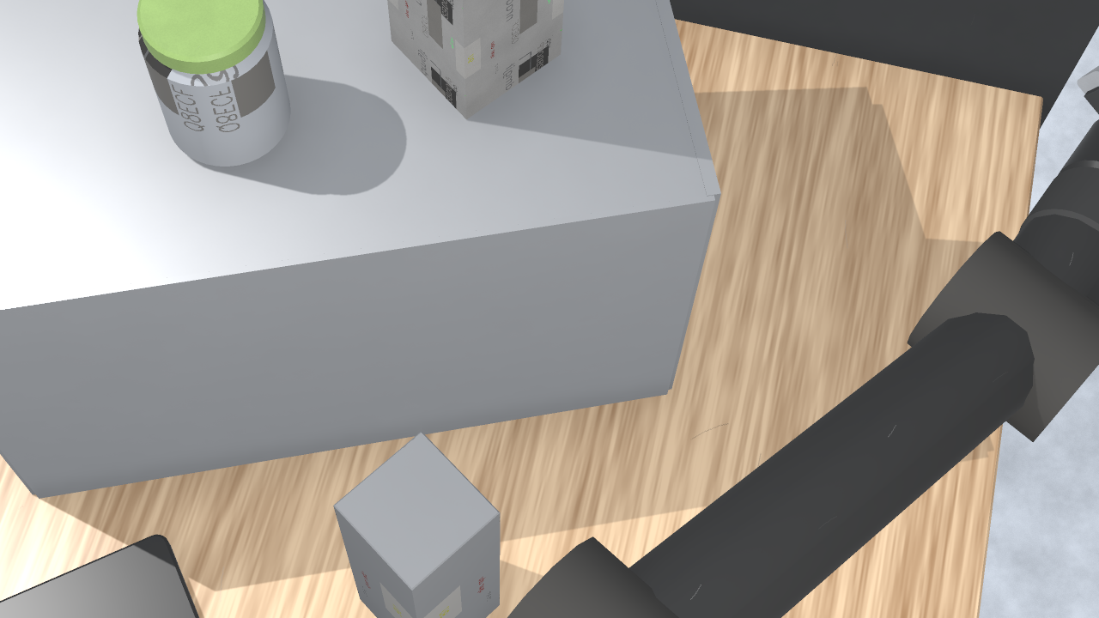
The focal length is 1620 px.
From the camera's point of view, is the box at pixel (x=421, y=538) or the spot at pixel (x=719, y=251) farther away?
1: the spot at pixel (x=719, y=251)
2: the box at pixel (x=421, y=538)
1
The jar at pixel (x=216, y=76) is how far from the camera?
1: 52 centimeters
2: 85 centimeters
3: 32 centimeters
2
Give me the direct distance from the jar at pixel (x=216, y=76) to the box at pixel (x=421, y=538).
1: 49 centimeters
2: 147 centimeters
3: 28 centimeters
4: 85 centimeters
3
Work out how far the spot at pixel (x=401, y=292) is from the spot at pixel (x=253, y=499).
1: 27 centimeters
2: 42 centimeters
1
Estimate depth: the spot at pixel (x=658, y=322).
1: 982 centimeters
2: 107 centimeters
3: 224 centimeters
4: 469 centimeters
2
